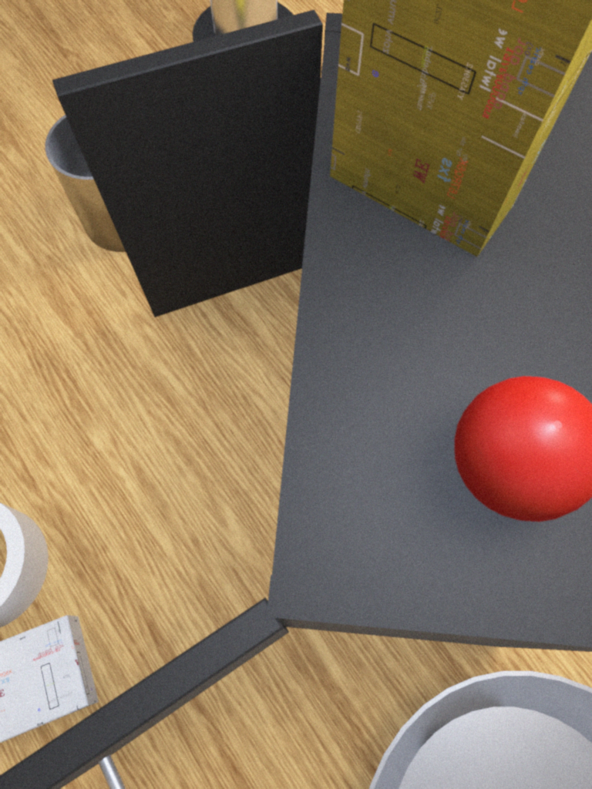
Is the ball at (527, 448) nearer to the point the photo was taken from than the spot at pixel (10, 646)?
Yes.
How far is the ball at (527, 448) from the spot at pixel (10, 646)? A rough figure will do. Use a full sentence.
The vector from the ball at (527, 448) to the spot at pixel (10, 646) has a length of 42 cm.
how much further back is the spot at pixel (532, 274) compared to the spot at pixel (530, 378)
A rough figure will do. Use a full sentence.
The front-to-back separation from the spot at pixel (530, 378) back to the spot at pixel (532, 274) is 7 cm.
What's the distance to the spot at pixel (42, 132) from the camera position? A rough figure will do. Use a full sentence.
The camera depth at the spot at pixel (42, 132) is 68 cm.
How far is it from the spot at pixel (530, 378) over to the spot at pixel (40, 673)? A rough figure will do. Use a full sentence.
Going straight from the spot at pixel (530, 378) to the spot at pixel (40, 673) covers 41 cm.
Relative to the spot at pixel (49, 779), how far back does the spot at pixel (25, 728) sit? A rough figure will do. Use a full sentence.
Depth-wise, the spot at pixel (25, 728) exceeds the spot at pixel (49, 779) by 21 cm.
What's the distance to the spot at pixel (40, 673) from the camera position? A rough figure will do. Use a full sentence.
The camera sees the spot at pixel (40, 673) at a depth of 45 cm.
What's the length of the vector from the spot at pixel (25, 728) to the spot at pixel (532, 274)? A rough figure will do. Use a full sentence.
distance from the spot at pixel (25, 728) to the spot at pixel (532, 274) is roughly 45 cm
